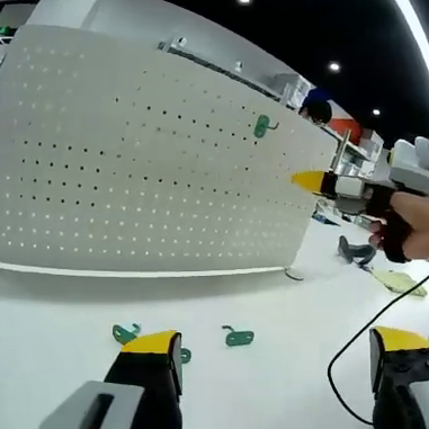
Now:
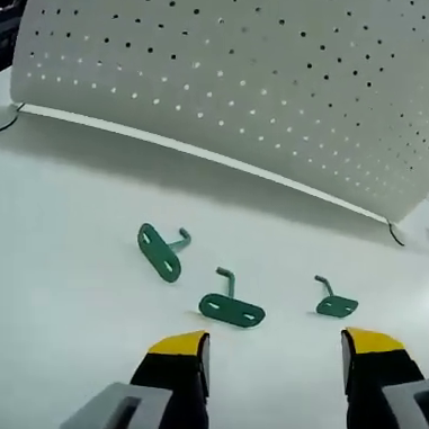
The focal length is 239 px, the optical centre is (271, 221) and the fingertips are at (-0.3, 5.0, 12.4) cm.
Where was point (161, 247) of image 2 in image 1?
[128, 334]
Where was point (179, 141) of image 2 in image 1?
[115, 271]
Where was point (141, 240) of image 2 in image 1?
[115, 334]
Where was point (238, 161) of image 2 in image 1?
[155, 272]
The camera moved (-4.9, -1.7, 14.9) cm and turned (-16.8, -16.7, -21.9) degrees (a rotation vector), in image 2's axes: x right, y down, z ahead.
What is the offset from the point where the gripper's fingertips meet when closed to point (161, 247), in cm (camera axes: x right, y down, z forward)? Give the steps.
Same point in image 1: (128, 334)
Lens distortion: too large to triangulate
Estimated depth ≈ 14.4 cm
Right of the camera ≈ -7.2 cm
Down from the camera ≈ 1.7 cm
Offset = (right, down, depth) - fingertips = (-7.2, 1.7, 14.4) - (-0.3, 5.0, 12.4) = (-6.9, -3.3, 2.0) cm
If I closed now, would that point be between the fingertips? no
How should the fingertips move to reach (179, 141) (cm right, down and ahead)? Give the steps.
Same point in image 1: (115, 271)
Lens distortion: too large to triangulate
Estimated depth ≈ 24.8 cm
Right of the camera ≈ -10.5 cm
Down from the camera ≈ -9.2 cm
Offset = (right, down, depth) - fingertips = (-10.5, -9.2, 24.8) - (-0.3, 5.0, 12.4) = (-10.2, -14.2, 12.4) cm
If I closed now, would that point be between the fingertips? no
